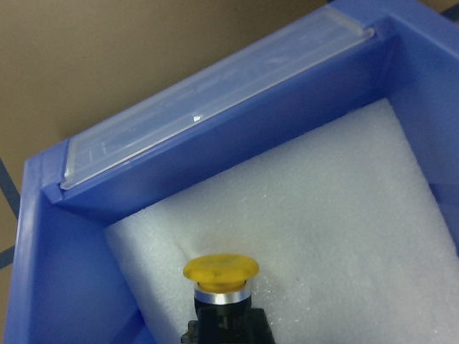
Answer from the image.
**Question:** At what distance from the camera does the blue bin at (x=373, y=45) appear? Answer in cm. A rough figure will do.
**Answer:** Somewhere near 18cm.

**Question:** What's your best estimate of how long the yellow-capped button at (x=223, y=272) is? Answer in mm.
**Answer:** It comes to about 37mm.

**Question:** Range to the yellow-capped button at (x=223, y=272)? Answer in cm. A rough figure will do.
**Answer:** It's roughly 19cm from the lens.

